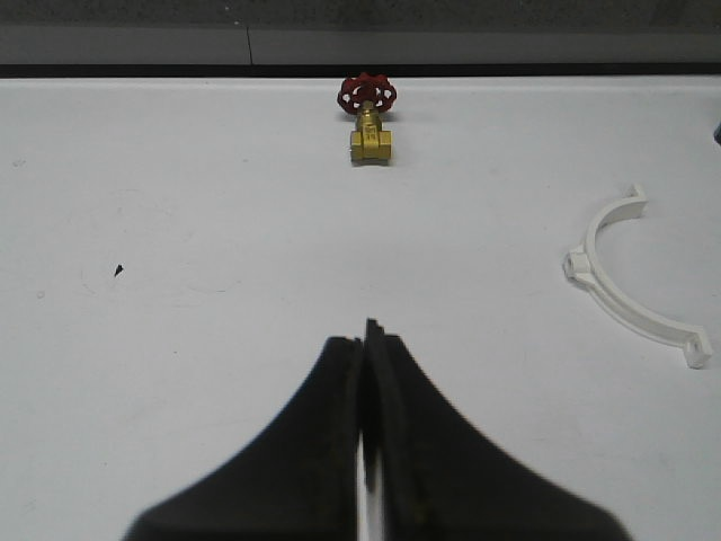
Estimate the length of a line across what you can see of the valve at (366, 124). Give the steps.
True size: about 7.4 cm
Edges: (366, 73), (366, 159)
Apparent size = 159 - 73 = 86 px
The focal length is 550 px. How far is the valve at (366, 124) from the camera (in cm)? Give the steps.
Distance = focal length * true size / apparent size = 550 * 7.4 / 86 = 47.3 cm
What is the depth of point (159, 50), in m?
0.526
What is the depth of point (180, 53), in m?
0.530
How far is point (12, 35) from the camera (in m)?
0.506
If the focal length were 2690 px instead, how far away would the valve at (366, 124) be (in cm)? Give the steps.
Distance = focal length * true size / apparent size = 2690 * 7.4 / 86 = 231.5 cm
